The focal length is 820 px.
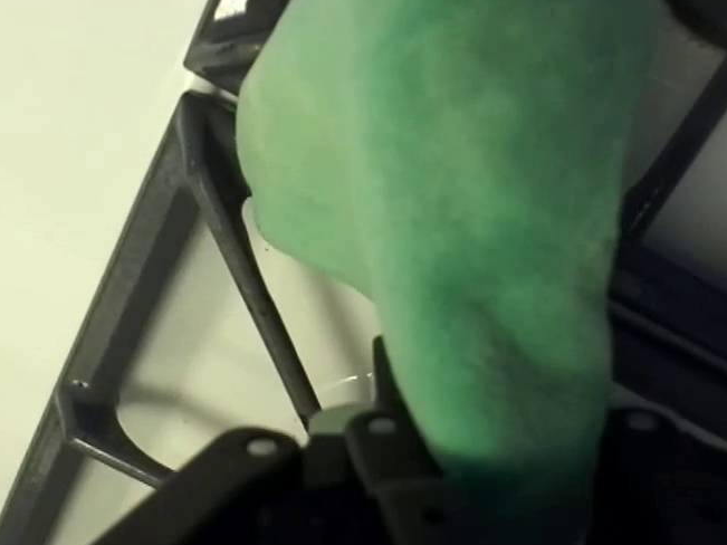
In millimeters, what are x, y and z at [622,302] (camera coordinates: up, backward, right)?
(-9, -254, 79)

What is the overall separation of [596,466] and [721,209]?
167mm

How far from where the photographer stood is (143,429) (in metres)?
0.298

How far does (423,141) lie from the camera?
0.124m

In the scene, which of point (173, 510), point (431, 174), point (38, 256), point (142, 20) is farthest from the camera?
point (38, 256)

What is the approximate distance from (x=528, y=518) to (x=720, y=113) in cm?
13.8

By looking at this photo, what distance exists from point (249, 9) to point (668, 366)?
0.163 metres

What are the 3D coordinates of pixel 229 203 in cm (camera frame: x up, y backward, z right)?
(2.0, -23.3, -3.8)

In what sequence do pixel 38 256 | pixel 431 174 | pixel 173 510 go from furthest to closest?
pixel 38 256, pixel 431 174, pixel 173 510

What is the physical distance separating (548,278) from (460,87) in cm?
3.1

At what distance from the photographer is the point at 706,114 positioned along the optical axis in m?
0.215

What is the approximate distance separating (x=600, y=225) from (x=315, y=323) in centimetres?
16.8

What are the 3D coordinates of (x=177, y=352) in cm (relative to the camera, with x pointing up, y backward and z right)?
(-2.8, -28.7, -6.6)

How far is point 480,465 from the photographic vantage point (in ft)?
0.389

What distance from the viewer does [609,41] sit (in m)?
0.124

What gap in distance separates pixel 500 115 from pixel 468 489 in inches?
2.17

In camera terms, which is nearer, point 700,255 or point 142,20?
point 142,20

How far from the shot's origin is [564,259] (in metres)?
0.123

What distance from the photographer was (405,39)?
0.408ft

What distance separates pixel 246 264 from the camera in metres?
0.233

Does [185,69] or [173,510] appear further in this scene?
[185,69]

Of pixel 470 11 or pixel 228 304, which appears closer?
pixel 470 11

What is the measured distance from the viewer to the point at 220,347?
0.941ft
